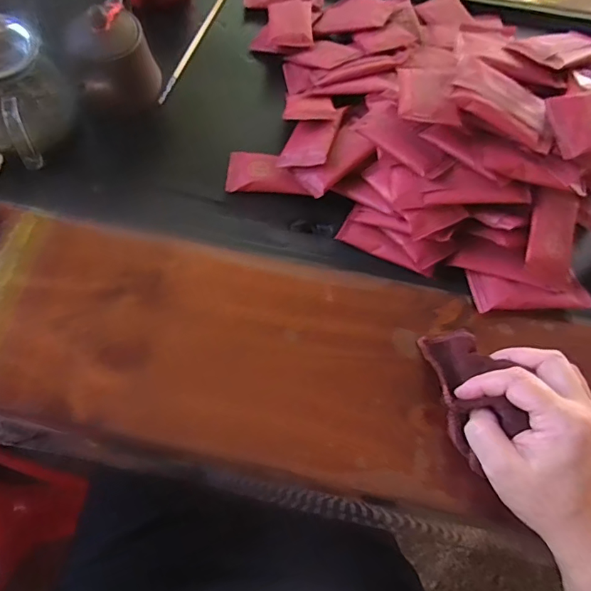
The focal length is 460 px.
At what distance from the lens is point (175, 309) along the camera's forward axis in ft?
1.245

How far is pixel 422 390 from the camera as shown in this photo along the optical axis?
385 millimetres

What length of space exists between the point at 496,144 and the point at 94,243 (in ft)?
1.129

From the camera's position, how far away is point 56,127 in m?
0.451

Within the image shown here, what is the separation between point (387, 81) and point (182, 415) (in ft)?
1.170

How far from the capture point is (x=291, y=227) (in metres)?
0.463

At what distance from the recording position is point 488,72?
0.400 m

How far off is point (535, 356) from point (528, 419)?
0.050 m

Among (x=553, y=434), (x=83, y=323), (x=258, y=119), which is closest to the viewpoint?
(x=553, y=434)

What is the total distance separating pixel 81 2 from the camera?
24.17 inches

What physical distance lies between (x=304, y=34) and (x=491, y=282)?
33.1 centimetres

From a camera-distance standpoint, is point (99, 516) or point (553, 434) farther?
point (99, 516)

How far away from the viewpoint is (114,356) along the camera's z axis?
0.360 m

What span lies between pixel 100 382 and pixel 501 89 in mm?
384

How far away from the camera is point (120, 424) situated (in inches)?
13.18

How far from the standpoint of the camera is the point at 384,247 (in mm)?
440

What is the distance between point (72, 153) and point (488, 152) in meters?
0.382

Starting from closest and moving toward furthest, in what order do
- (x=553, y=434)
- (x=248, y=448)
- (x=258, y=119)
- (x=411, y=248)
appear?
(x=553, y=434) → (x=248, y=448) → (x=411, y=248) → (x=258, y=119)

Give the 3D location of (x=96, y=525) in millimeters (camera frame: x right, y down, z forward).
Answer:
(-207, 240, 431)

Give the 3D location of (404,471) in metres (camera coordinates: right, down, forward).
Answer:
(0.083, 0.138, 0.355)

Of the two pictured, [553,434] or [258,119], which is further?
[258,119]

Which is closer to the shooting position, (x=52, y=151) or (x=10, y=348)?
(x=10, y=348)

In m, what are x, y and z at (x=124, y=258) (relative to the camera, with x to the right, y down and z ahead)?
(-0.154, -0.032, 0.401)
